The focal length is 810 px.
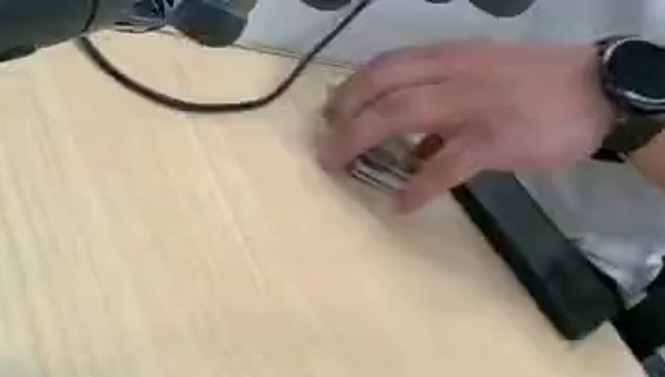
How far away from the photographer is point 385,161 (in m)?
0.474

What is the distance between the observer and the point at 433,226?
1.570ft

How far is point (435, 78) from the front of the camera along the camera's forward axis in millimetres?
435

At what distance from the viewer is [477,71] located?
0.431 meters
